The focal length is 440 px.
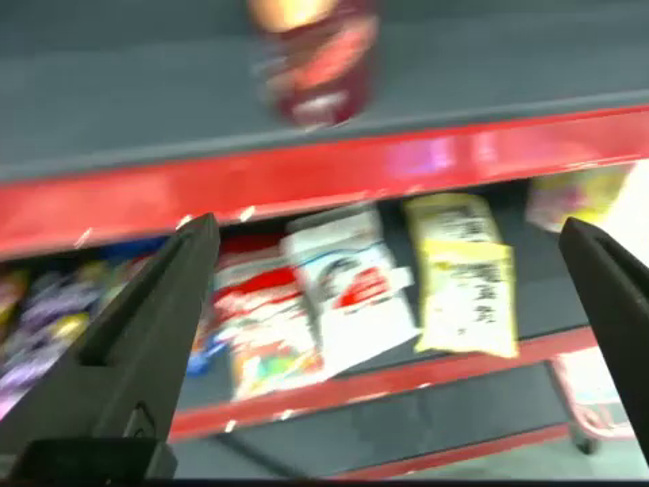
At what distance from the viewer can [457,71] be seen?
1.031 feet

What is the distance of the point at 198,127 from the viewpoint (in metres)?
0.289

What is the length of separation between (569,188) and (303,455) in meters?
0.720

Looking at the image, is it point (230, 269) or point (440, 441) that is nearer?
point (230, 269)

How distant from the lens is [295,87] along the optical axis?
10.33 inches

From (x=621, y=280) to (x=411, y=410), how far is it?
933 millimetres

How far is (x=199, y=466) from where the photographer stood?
2.987 feet

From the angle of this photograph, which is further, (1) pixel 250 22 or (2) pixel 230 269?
(2) pixel 230 269

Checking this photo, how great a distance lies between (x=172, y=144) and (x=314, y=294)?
15.21 inches

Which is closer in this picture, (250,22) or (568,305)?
(250,22)

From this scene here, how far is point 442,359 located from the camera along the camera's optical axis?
605mm

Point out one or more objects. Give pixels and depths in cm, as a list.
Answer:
- snack bags (348,292): 63.0 cm

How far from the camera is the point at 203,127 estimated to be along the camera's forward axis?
0.949 feet

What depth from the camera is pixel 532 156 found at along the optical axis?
0.290m

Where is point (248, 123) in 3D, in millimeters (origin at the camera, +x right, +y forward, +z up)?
(-48, 289, 76)

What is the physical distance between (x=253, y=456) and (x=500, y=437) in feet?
1.711

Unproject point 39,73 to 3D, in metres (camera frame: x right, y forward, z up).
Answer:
(-0.208, 0.343, 0.125)

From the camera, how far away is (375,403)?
3.140ft
